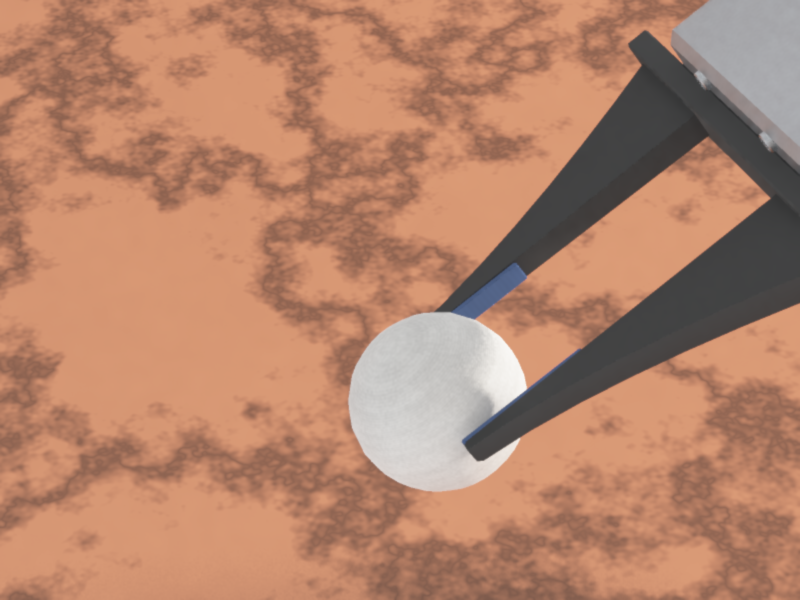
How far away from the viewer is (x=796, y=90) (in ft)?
1.630

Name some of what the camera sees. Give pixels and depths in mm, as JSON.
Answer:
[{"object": "ball", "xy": [432, 399], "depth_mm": 504}]

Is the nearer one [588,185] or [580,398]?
[580,398]

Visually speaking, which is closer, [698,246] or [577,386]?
[577,386]

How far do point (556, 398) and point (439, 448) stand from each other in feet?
0.092

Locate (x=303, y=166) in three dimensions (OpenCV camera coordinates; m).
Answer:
(-0.044, -0.061, 1.069)

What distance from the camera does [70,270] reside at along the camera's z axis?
1.014m

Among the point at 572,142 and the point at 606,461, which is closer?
the point at 606,461

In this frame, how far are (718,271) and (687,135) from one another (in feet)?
0.177

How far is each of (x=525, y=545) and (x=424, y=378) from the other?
38.8 centimetres

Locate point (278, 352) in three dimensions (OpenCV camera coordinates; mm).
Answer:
(-50, 22, 970)

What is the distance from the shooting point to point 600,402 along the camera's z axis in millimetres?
944

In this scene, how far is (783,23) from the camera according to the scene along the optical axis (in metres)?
0.516

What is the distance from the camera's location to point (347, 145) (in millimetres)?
1081

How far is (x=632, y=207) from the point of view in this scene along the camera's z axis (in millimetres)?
1041

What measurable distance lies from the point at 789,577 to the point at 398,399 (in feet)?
1.306

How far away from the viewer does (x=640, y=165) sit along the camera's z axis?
53.6 cm

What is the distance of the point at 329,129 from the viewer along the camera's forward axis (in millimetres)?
1091
